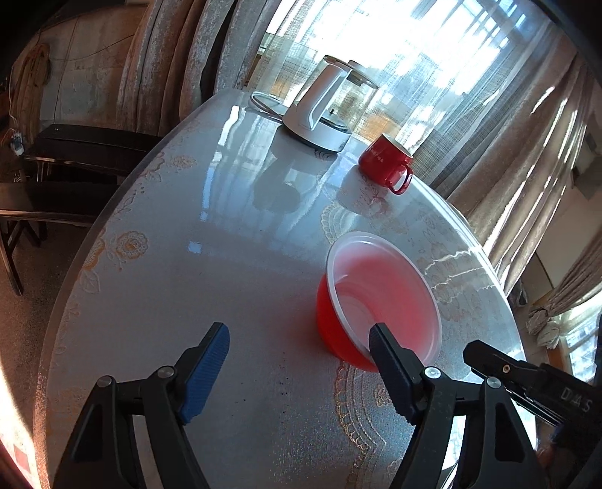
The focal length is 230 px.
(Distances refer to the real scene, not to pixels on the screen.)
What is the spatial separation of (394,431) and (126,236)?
26.3 centimetres

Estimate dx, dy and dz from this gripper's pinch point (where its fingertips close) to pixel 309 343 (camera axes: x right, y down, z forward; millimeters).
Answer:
(8, 25, 30)

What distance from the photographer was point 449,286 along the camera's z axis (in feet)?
1.065

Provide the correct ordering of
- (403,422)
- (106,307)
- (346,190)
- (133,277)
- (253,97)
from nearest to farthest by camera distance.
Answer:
(106,307) < (133,277) < (403,422) < (346,190) < (253,97)

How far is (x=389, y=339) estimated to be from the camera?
98 mm

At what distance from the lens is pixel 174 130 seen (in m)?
0.234

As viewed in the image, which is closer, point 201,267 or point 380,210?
point 201,267

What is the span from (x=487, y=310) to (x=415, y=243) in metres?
0.264

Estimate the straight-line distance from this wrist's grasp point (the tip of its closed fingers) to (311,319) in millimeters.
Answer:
45

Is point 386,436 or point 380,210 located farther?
point 380,210

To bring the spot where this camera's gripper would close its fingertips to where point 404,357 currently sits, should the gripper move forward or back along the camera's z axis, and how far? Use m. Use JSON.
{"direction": "back", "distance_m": 0.047}

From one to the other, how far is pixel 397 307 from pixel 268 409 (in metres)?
0.136

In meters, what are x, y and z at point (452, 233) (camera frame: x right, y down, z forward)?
(0.407, -0.076, 0.511)

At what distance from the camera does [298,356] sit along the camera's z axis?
15.1 centimetres

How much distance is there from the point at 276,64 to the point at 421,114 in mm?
588

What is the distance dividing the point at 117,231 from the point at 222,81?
67.1 centimetres

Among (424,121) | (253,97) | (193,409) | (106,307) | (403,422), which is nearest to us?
(193,409)

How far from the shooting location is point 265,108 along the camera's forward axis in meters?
0.388

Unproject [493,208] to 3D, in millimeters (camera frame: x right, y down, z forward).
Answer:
(867, -236, 738)

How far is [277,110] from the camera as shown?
1.313 feet

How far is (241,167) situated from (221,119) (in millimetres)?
138

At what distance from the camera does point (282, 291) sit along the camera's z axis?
17.6 cm

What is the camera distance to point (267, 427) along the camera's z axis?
0.112 metres

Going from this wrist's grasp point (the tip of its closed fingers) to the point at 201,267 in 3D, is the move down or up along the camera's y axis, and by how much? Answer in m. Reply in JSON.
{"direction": "up", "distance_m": 0.030}

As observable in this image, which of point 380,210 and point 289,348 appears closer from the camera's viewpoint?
point 289,348

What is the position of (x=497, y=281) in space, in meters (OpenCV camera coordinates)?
(0.646, 0.066, 0.545)

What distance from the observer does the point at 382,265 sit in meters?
0.188
